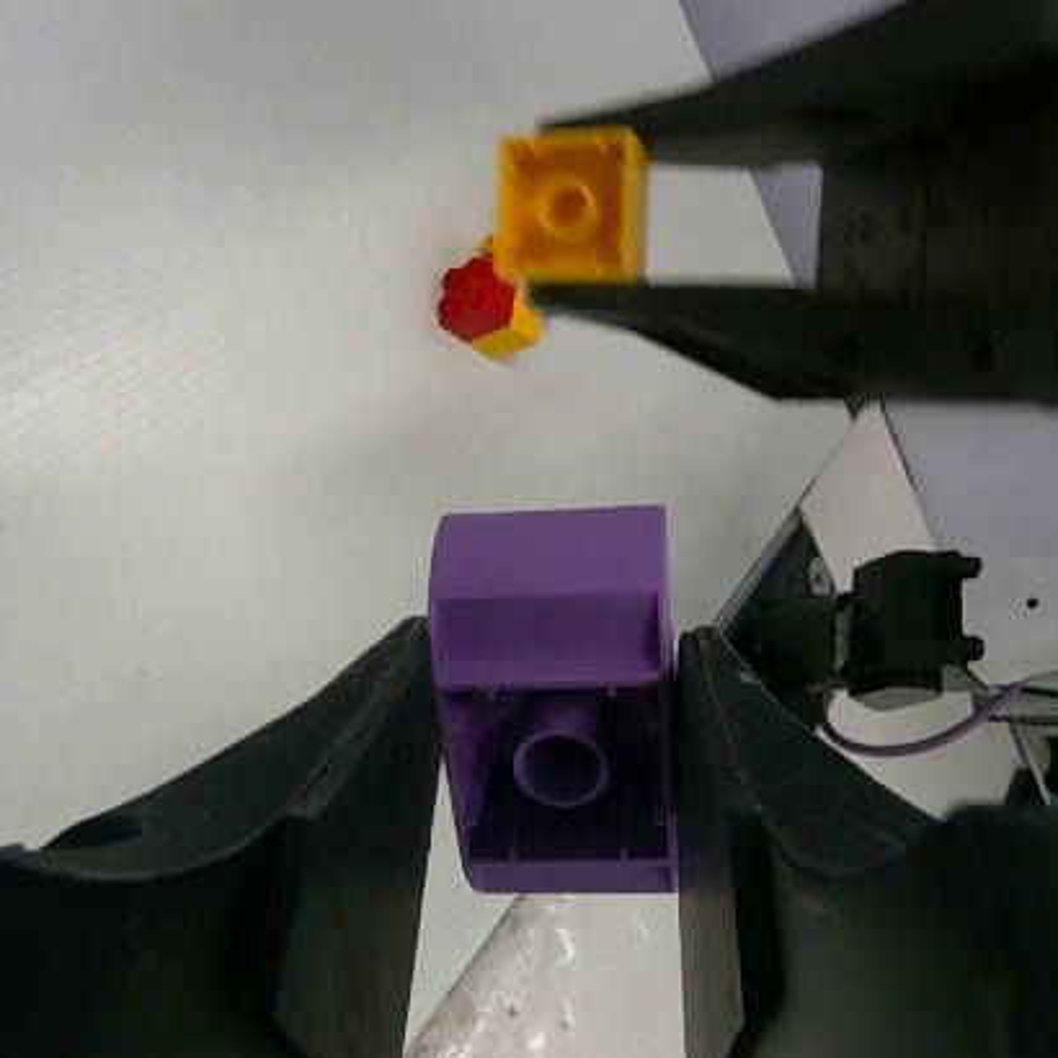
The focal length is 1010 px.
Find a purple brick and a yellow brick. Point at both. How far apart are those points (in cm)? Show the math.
Purple brick: pixel (553, 638), depth: about 13.2 cm
Yellow brick: pixel (571, 181), depth: about 22.3 cm
Difference in the image plane: about 9.1 cm
Depth difference = 22.3 - 13.2 = 9.1 cm
Straight-line distance = sqrt(difference in the image plane^2 + depth difference^2) = sqrt(9.1^2 + 9.1^2) = 12.9 cm
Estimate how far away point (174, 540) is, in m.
0.369
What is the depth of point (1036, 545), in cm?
85.8
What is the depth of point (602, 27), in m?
0.632
